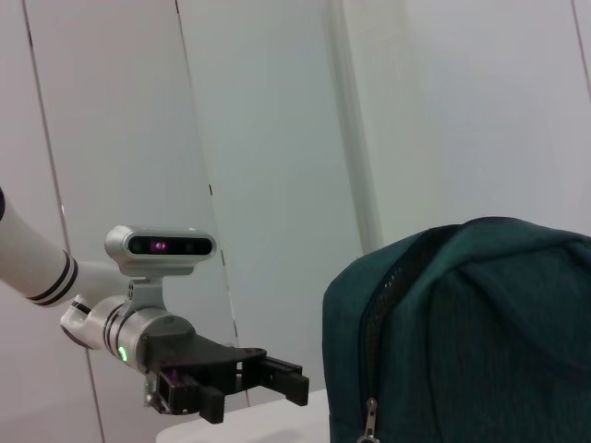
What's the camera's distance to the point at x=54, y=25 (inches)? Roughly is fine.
about 56 inches
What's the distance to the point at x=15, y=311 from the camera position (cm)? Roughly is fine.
about 142 centimetres
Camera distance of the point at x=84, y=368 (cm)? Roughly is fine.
about 145 centimetres
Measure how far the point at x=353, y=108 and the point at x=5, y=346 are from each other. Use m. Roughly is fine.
about 1.06 metres
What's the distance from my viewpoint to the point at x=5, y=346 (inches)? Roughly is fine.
about 56 inches
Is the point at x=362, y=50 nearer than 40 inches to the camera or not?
no
